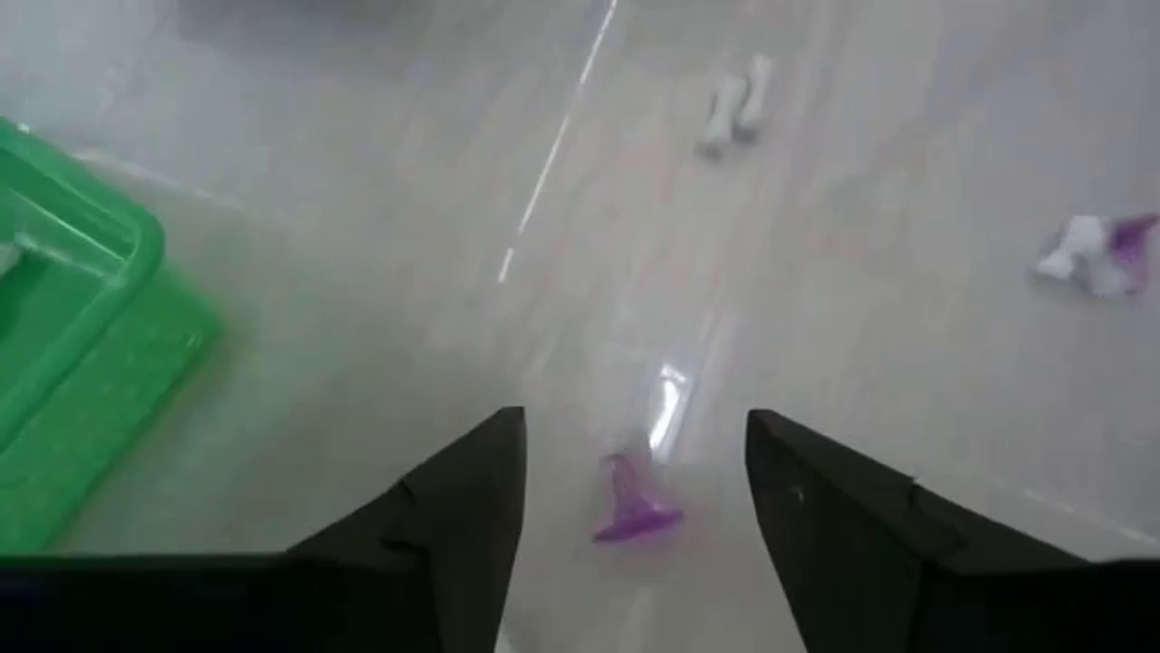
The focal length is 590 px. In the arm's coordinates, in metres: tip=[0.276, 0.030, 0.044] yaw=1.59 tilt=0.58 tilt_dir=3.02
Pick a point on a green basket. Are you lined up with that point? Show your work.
Green basket: at (73, 345)
Spot straight below the gripper: (607, 445)
Offset right in the image ≈ -0.098 m
Offset up in the image ≈ 0.015 m
Image right, in the arm's axes = (cos(yaw), sin(yaw)) = (cos(1.59), sin(1.59)) = (-0.019, 1.000)
Image up, in the arm's axes = (-sin(yaw), cos(yaw)) = (-1.000, -0.019)
Move = offset right × image right + offset up × image up = -0.098 × (-0.019, 1.000) + 0.015 × (-1.000, -0.019) = (-0.013, -0.098) m
Target = tip + move = (0.276, 0.030) + (-0.013, -0.098) = (0.263, -0.068) m
Length of the move = √((-0.013)² + (-0.098)²) = 0.099 m
Lined up (within 0.02 m)? 0.099 ≥ 0.02, so no
